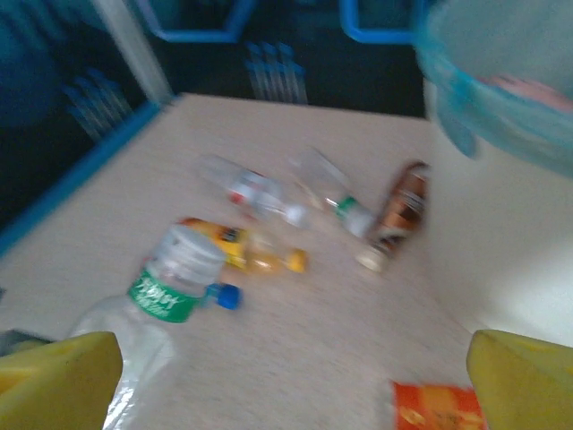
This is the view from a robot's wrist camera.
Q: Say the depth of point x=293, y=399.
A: 15.3 inches
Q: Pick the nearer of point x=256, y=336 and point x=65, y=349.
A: point x=65, y=349
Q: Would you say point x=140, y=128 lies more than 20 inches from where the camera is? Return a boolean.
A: true
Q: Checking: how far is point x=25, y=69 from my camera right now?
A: 26.8 inches
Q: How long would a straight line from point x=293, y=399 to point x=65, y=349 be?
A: 14.2 inches
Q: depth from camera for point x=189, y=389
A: 16.6 inches
